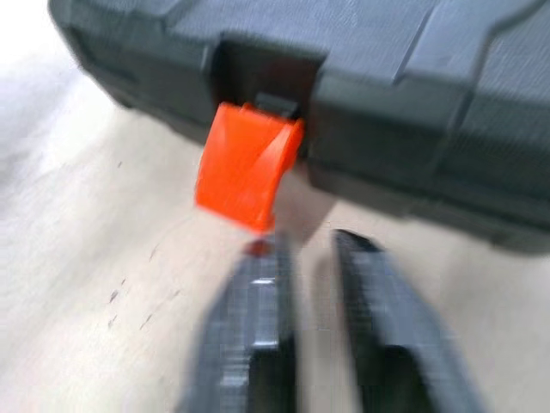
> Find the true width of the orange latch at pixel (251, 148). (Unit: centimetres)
2.4 centimeters.
